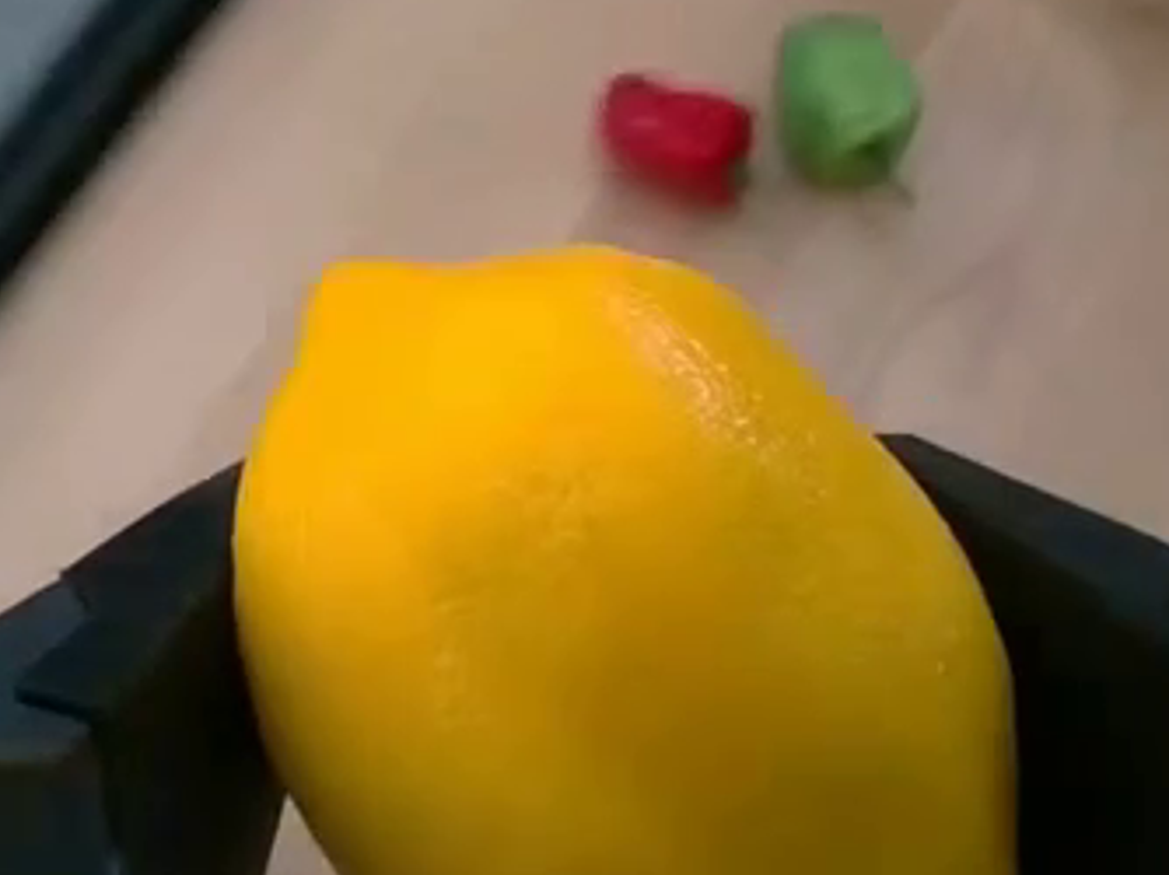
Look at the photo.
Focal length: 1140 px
In top-left-origin pixel coordinates, would checking whether the y of the yellow lemon at (614, 593) is below the y of the red berry at (673, 131) numerically return true?
=> no
Using the usual image convention with the origin at the top-left corner, which has a greater row index: the yellow lemon at (614, 593) or the red berry at (673, 131)?
=> the yellow lemon
